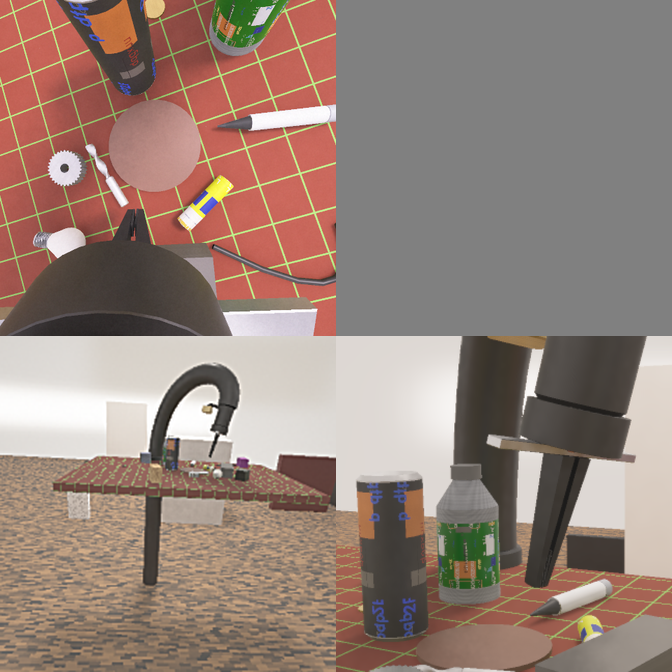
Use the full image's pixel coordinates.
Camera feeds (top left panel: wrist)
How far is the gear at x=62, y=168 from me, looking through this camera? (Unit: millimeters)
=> 218 mm
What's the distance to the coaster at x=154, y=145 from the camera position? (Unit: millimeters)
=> 224 mm
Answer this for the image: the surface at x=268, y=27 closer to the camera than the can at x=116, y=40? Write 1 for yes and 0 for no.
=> 0
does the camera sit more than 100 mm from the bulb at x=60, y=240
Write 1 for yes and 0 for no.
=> 1
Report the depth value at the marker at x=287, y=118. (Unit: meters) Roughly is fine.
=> 0.21 m
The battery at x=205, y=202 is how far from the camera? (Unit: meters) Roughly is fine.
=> 0.21 m
